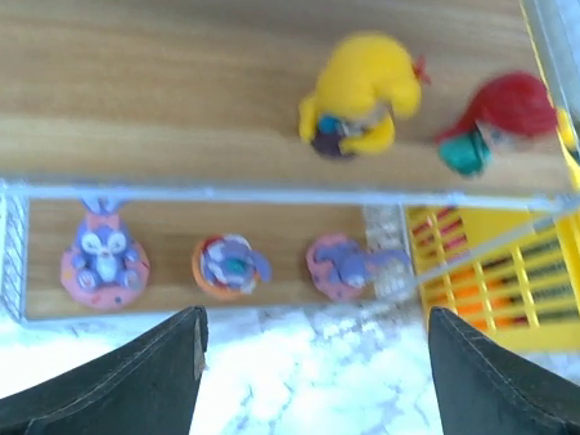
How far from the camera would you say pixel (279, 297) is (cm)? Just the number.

44.6

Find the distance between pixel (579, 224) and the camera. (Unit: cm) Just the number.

27.9

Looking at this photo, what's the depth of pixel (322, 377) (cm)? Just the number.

44.2

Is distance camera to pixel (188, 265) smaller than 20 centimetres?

nope

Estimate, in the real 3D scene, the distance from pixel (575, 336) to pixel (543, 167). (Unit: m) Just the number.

0.117

